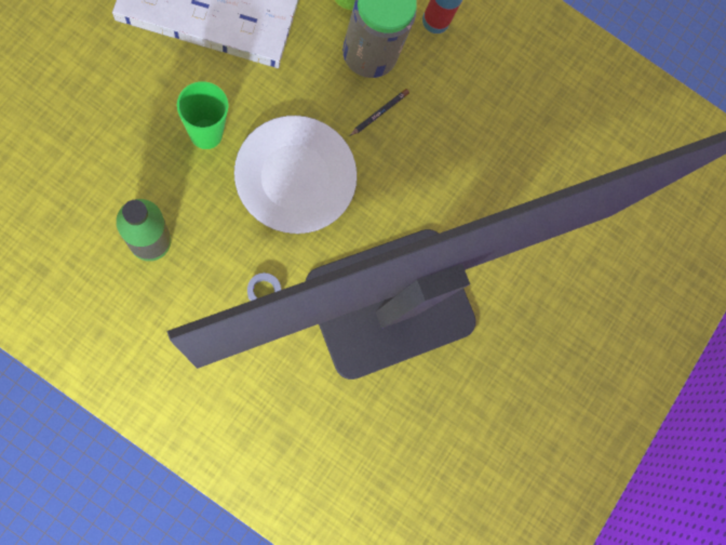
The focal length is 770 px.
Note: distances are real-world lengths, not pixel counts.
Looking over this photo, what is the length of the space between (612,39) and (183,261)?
2.529 ft

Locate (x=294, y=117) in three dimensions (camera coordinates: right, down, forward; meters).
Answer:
(-0.102, -0.230, 1.132)

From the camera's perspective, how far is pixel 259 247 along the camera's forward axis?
110.9cm

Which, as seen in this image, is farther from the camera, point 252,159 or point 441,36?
point 441,36

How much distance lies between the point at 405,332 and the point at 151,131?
47.5 cm

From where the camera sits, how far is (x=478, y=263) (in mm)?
962

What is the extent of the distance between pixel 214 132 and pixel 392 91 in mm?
299

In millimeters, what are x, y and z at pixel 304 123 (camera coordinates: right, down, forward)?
(-88, -221, 1135)

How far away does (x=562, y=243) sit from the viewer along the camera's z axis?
1.182 m

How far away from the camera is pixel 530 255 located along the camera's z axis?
1.171m

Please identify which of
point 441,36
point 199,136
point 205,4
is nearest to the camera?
point 199,136

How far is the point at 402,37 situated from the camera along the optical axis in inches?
42.17

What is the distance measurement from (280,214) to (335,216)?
0.081m

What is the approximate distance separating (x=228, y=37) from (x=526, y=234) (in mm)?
576

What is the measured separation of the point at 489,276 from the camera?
115.5 centimetres

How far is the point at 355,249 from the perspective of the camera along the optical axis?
1.131 metres

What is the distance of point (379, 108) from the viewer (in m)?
1.169

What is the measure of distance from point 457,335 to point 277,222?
30.9 centimetres

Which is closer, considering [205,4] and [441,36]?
[205,4]

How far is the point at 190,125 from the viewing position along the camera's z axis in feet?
3.332

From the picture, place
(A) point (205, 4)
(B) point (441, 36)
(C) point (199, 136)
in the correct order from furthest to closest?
(B) point (441, 36)
(A) point (205, 4)
(C) point (199, 136)

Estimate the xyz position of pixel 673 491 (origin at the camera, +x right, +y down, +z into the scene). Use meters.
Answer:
(0.400, 0.282, 1.013)
